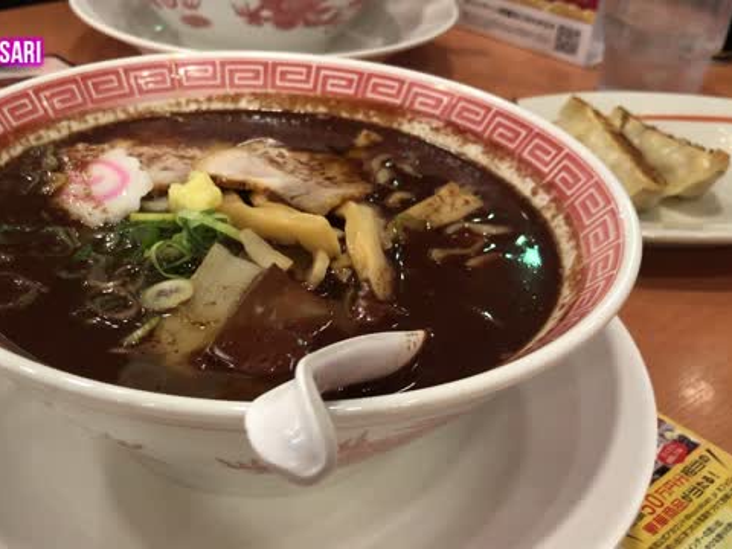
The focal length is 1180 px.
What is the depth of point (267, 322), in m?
0.341
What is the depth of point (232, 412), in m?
0.278
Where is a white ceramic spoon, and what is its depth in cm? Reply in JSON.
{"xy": [304, 407], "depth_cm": 26.4}
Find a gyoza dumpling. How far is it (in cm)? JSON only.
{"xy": [673, 156], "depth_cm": 53.1}
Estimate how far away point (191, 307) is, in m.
0.358
